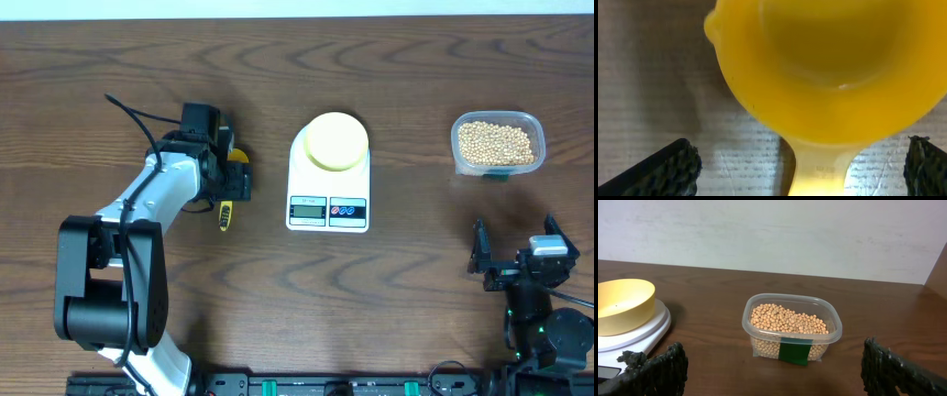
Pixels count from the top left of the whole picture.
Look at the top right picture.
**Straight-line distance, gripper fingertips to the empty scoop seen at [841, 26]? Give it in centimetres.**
4.7 cm

